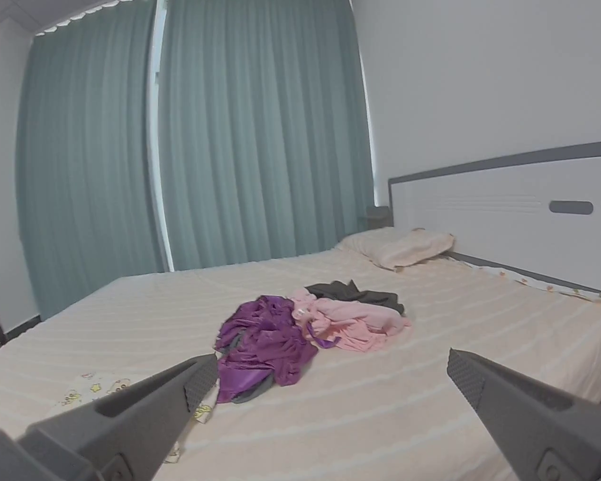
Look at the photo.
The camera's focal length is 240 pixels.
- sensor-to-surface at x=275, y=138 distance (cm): 185
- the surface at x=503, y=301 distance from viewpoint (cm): 57
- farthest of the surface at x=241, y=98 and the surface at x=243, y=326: surface at x=241, y=98
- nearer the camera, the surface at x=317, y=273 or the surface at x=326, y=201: surface at x=317, y=273
